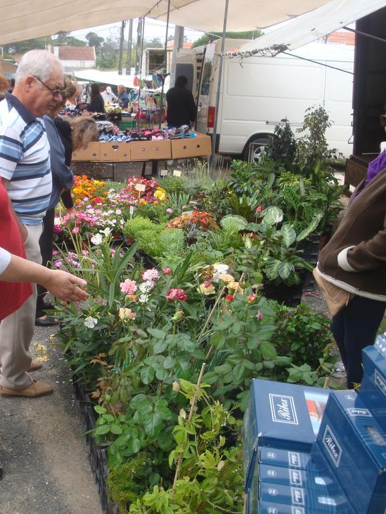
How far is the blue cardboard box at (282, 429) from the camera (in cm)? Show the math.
Opposite edges: (250, 385), (250, 479)
Real span ≈ 26.1 cm
Span in pixels = 479 - 385 = 94 px
Focal length ≈ 530 px
Depth = focal length × real span / span in pixels = 530 × 26.1 / 94 = 147.2 cm
